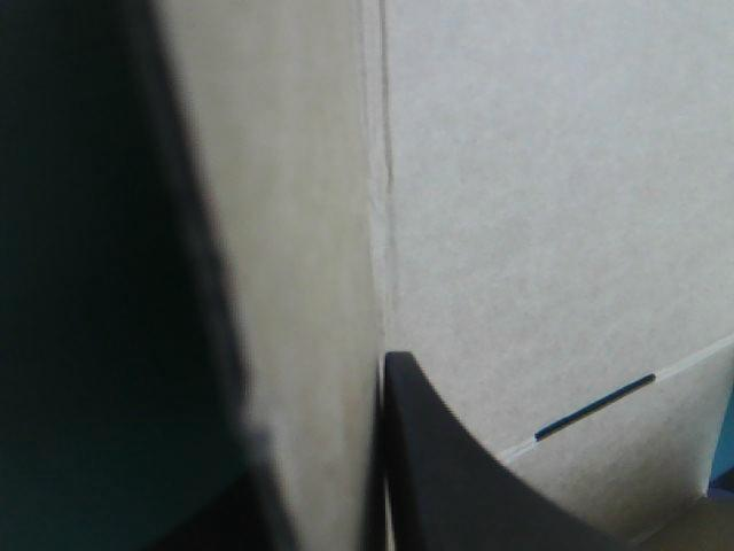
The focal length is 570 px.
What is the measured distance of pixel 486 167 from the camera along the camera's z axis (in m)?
0.147

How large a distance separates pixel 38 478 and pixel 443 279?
10.5 centimetres

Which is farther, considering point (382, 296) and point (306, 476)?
point (382, 296)

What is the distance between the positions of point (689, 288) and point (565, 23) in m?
0.119

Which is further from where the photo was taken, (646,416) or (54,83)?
(646,416)

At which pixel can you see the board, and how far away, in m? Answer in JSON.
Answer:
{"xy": [552, 208], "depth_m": 0.163}

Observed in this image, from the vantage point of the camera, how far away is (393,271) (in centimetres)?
14.6

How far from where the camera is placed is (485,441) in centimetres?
18.8

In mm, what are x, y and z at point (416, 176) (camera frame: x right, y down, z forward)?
(13, -17, 139)

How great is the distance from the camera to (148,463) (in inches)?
5.18

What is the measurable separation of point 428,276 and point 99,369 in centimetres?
8.2

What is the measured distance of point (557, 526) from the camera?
6.1 centimetres

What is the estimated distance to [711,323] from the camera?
224 millimetres

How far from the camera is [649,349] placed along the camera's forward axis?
0.211m

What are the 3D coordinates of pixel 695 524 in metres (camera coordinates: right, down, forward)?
(0.154, 0.128, 0.265)

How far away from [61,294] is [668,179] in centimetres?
17.3

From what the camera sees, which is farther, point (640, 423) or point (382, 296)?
point (640, 423)

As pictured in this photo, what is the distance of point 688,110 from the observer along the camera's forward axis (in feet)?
0.569
